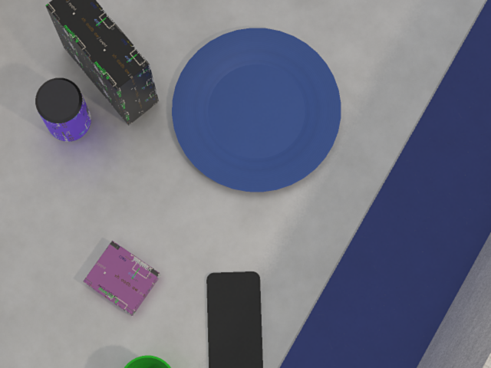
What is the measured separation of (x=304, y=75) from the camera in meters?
2.234

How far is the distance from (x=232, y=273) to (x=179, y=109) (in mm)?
254

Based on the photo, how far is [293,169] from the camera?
220.3 cm

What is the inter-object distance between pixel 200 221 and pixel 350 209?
0.220 m

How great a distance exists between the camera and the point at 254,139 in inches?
87.45

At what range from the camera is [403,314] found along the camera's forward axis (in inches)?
111.88

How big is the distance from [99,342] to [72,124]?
31.4cm

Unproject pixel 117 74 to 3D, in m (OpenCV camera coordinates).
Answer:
(-0.172, -0.147, 2.034)

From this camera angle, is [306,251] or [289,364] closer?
[306,251]

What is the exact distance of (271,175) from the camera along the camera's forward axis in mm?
2202

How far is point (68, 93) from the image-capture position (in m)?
2.115

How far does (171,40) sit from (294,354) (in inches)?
31.82

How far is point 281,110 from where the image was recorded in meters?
2.229

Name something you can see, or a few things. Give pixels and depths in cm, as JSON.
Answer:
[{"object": "box", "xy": [105, 56], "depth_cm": 203.9}, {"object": "plate", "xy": [256, 110], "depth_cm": 223.0}]

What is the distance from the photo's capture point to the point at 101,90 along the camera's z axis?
2.206 m

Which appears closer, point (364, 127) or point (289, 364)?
point (364, 127)

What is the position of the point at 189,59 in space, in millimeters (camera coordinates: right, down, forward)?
(-84, -185, 2250)
